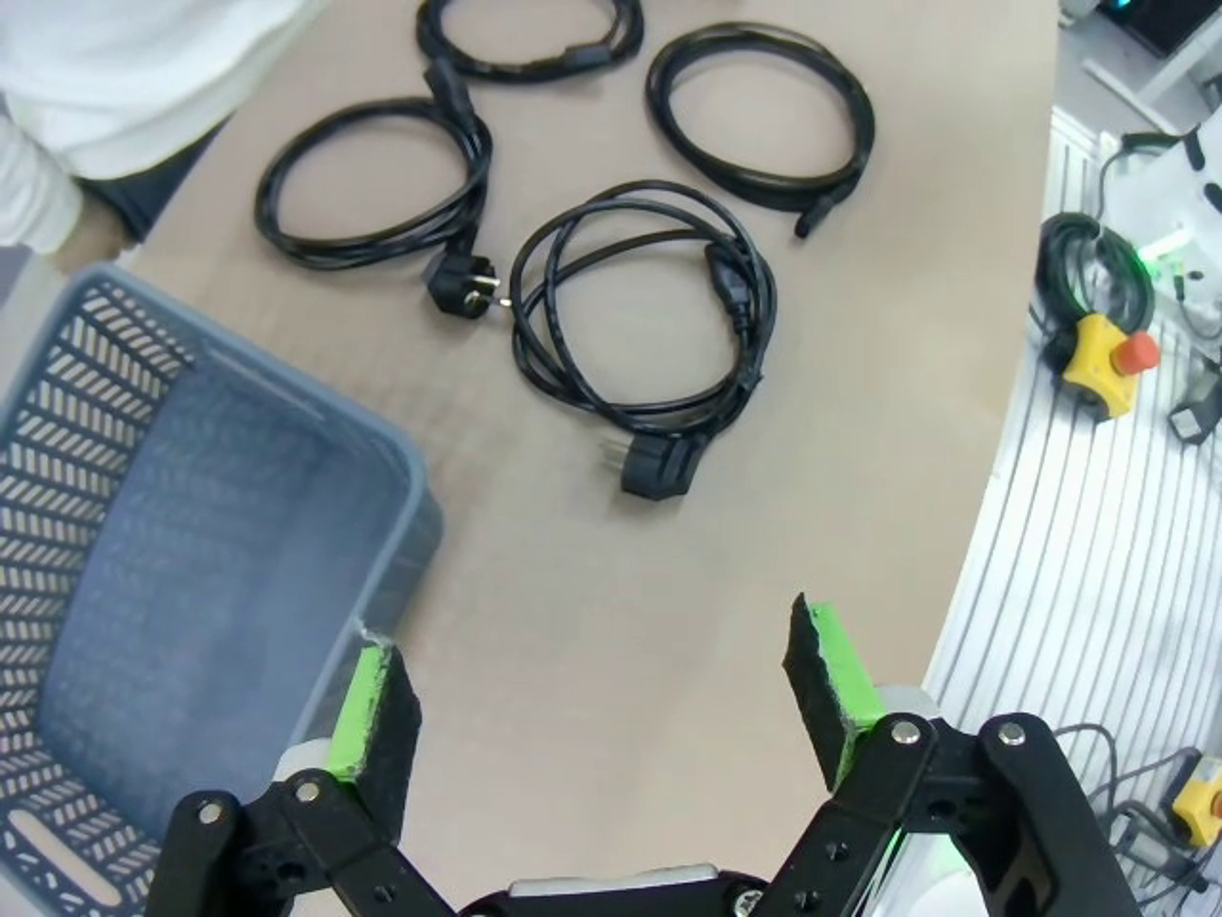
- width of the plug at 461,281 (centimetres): 3.7
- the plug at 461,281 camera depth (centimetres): 37.6
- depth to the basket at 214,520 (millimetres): 366
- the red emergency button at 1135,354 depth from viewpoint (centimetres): 50.7
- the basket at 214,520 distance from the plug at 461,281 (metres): 0.204
